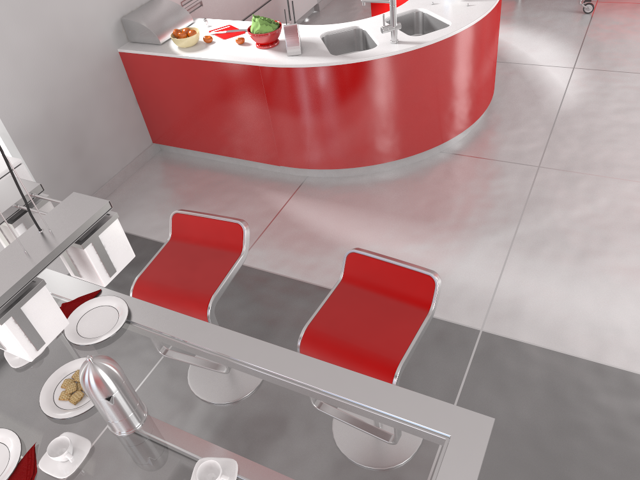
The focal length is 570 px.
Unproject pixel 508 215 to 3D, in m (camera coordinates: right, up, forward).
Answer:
(1.17, 0.15, 3.53)

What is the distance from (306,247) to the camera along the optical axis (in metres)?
3.54

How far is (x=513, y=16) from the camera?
574 centimetres

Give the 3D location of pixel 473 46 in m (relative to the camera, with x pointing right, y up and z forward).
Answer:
(1.02, 1.28, 3.75)

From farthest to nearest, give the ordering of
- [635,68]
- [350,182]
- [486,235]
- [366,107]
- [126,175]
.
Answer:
[635,68] > [126,175] > [350,182] > [366,107] > [486,235]

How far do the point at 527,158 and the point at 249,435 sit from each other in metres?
3.11

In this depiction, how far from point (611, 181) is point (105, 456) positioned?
3373 millimetres

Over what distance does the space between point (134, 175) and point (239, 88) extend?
122 centimetres

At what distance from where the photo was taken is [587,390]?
258 cm

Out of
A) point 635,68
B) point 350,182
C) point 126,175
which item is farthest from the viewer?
point 635,68

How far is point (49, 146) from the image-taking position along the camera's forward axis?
3729mm

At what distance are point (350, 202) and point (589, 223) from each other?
1.48 metres

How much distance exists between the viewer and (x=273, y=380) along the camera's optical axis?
1637mm

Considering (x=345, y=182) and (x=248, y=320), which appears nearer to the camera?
(x=248, y=320)

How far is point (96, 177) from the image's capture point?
4.14 metres

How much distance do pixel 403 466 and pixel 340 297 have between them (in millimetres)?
871

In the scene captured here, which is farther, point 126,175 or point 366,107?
point 126,175

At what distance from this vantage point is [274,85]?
11.9ft

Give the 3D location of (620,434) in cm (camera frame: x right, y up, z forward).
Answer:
(128, -83, 241)

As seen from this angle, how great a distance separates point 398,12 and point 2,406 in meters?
3.37

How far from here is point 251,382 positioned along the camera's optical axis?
5.39 feet

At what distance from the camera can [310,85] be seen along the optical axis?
356cm

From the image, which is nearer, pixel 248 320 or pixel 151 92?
pixel 248 320
